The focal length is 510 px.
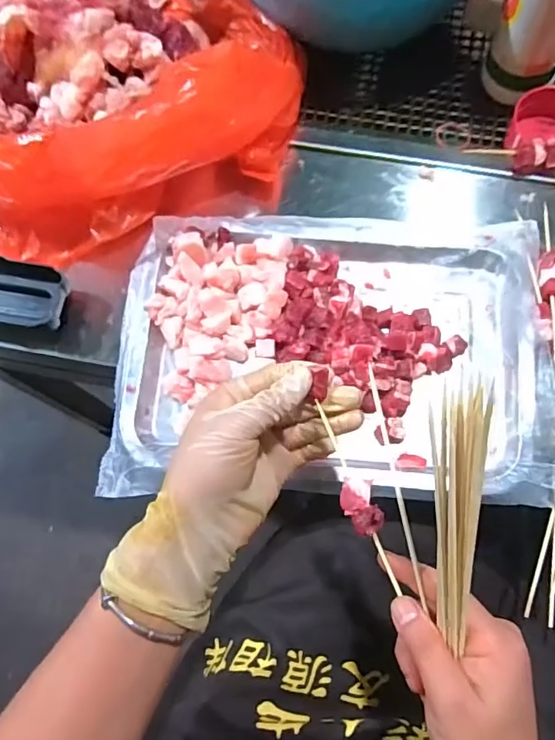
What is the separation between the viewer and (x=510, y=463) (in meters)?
0.352

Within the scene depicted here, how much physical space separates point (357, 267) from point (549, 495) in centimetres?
23.3

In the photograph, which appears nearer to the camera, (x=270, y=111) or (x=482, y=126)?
(x=270, y=111)

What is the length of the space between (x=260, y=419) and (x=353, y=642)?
0.210 metres

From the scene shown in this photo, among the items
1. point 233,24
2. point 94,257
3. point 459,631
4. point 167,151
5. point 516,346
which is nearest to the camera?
point 459,631

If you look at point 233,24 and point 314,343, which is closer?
point 314,343

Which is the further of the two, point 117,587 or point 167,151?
point 167,151

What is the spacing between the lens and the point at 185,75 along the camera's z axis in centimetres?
40.9

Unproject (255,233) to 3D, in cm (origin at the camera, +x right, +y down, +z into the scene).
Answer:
(-1.4, -10.4, 43.5)

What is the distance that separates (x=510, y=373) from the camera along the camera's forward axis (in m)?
0.378

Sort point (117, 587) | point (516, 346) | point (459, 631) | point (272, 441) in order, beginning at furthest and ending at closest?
point (516, 346)
point (272, 441)
point (117, 587)
point (459, 631)

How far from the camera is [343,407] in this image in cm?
28.7

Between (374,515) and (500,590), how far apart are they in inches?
8.21

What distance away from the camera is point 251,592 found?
415 mm

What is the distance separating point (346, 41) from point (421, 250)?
21.6 centimetres

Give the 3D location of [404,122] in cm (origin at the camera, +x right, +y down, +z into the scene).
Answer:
(12.1, -22.0, 50.3)

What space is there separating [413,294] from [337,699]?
32.0 cm

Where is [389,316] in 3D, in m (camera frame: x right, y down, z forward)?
(0.090, -0.037, 0.403)

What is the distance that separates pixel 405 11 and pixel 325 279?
246 millimetres

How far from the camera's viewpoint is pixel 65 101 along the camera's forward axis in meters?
0.465

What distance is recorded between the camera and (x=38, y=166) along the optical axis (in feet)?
1.296

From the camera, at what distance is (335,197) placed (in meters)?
0.463

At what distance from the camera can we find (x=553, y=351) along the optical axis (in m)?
0.373
